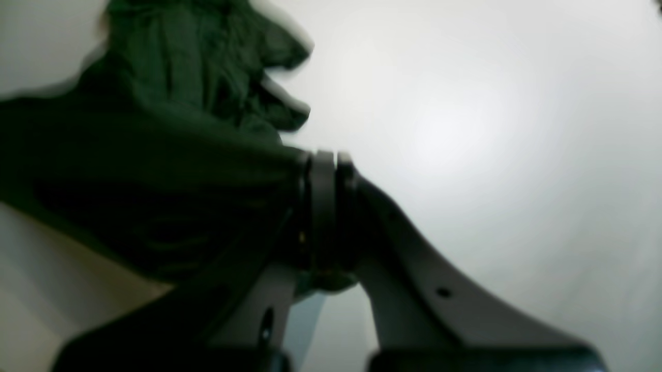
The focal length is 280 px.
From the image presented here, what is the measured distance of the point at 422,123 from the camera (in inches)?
14.25

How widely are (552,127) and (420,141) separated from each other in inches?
7.17

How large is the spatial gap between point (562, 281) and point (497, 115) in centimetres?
22.0

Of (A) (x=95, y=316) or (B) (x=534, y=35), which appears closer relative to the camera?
(A) (x=95, y=316)

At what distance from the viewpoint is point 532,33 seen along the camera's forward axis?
398mm

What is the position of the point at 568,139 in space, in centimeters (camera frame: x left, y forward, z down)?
(-31.4, 37.3, -6.2)

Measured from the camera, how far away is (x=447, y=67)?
378 millimetres

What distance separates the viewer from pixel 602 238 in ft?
1.156

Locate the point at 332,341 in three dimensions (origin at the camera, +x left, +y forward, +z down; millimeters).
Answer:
(-1, 306, 168)

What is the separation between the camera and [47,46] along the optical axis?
13.16 inches

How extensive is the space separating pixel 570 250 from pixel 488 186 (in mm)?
128

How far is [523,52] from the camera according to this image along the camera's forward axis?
15.37 inches

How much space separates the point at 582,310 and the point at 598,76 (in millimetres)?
319

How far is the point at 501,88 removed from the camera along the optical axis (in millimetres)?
378

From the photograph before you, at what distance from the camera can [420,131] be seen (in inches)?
14.18

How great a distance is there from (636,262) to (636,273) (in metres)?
0.014

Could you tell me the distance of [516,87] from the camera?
38.0 centimetres

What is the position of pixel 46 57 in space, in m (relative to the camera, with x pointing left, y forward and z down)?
(0.340, 0.332, -0.154)

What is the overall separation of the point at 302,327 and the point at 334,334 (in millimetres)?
36
